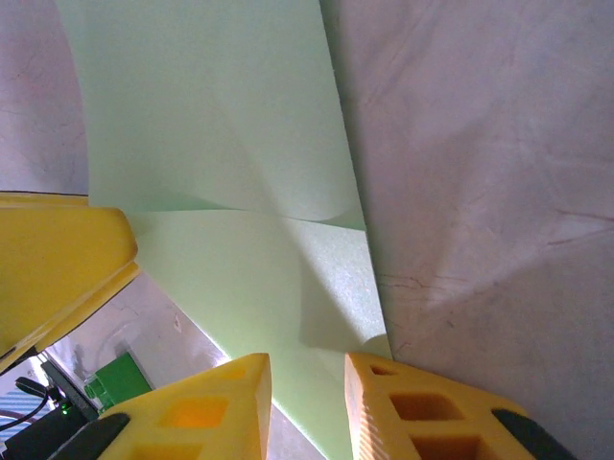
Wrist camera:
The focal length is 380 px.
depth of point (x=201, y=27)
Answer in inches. Roughly 3.2 in.
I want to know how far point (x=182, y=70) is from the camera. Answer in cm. Roughly 9.0 cm.
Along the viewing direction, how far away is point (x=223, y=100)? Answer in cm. Roughly 8.5 cm.
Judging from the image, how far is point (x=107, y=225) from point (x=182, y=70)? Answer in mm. Roughly 44 mm.
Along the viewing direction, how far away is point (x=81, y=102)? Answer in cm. Roughly 13.0 cm.
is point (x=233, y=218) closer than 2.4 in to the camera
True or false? False.
